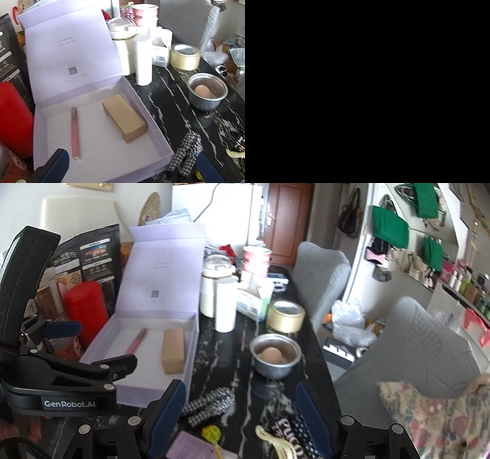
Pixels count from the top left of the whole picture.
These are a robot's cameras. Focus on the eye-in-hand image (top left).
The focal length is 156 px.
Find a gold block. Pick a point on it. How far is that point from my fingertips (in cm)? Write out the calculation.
Where the fingertips would meet: at (131, 145), depth ~ 13.1 cm
Gold block: at (124, 117), depth ~ 29.1 cm
Forward = object depth - fingertip depth = 29.1 - 13.1 = 16.0 cm
Right of the fingertips ~ -1.2 cm
Down from the fingertips ~ -1.2 cm
Total distance = sqrt(forward**2 + right**2 + down**2) = sqrt(16.0**2 + (-1.2)**2 + (-1.2)**2) = 16.1 cm
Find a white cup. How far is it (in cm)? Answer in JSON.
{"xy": [143, 60], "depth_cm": 36.7}
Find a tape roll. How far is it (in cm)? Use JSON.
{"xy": [184, 56], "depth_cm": 43.2}
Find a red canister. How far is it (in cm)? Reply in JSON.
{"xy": [3, 116], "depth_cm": 19.7}
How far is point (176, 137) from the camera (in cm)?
30.0
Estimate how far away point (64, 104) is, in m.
0.345
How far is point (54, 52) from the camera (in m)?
0.327
